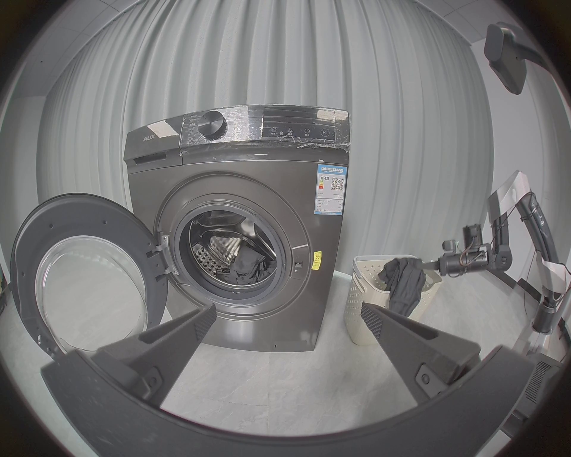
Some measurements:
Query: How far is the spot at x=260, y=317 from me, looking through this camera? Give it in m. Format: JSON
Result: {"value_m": 0.463}
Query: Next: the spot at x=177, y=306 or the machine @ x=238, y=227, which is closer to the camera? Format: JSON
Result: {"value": "spot at x=177, y=306"}
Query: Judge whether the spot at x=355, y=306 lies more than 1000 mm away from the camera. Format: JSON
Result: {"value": false}
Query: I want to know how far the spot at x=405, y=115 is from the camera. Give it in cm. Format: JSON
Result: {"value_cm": 68.2}
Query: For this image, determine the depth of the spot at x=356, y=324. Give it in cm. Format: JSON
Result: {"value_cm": 56.7}
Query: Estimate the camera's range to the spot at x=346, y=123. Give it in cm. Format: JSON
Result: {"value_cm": 27.9}
